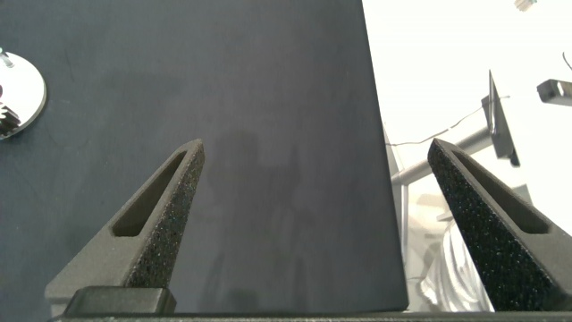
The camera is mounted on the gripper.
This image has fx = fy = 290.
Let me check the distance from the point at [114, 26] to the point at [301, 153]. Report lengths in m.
0.358
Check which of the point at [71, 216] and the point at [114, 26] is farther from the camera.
point at [114, 26]
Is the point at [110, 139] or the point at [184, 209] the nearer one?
point at [184, 209]
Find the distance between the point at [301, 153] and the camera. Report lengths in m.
0.451
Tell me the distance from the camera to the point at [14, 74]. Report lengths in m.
0.391
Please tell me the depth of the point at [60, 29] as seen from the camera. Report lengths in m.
0.436
